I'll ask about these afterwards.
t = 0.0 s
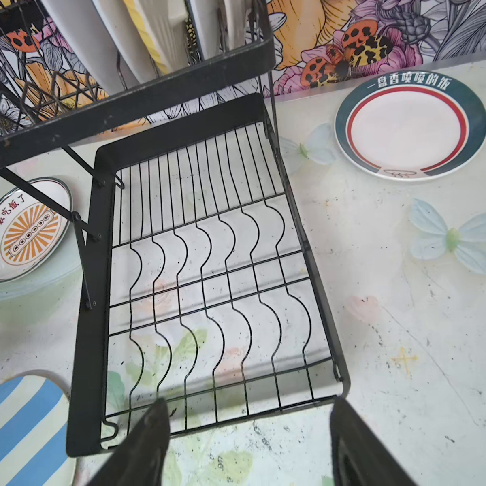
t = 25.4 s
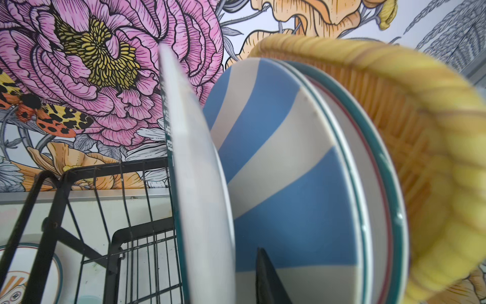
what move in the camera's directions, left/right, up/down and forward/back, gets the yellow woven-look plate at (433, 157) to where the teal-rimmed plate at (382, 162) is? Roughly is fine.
left 1 centimetre / down 0 centimetres / forward 1 centimetre
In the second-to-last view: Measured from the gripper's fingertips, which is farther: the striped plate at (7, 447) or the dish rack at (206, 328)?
the striped plate
